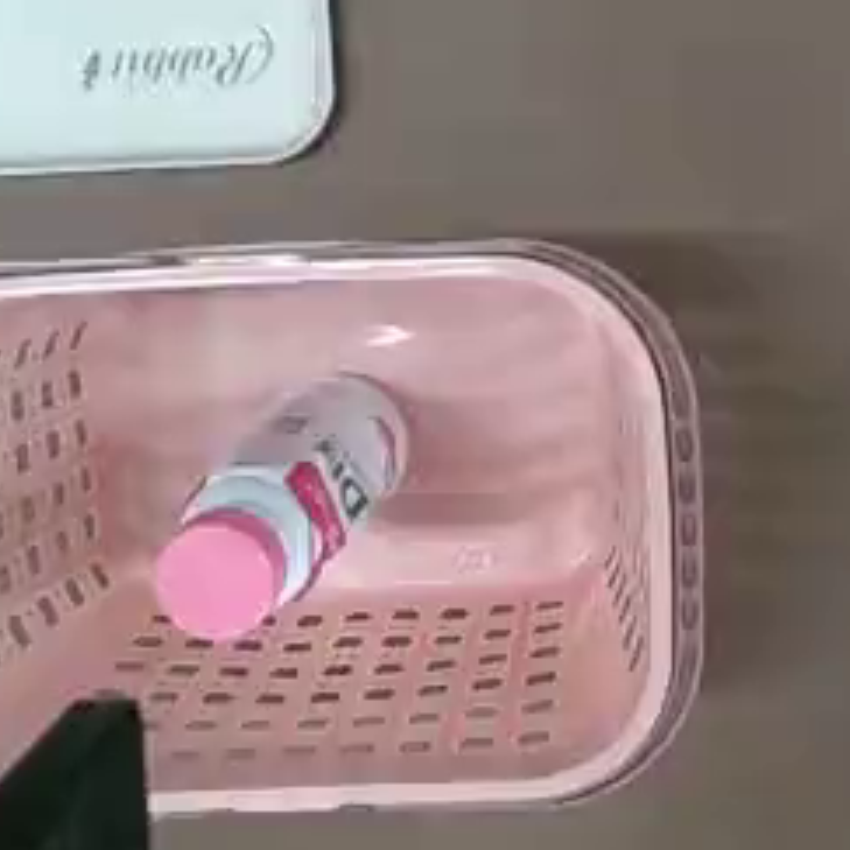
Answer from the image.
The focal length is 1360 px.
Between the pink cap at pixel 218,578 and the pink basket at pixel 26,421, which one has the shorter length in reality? the pink cap
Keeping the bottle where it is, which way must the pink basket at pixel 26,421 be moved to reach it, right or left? right
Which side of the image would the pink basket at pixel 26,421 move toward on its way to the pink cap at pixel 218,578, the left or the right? right
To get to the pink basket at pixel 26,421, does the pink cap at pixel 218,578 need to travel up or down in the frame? up
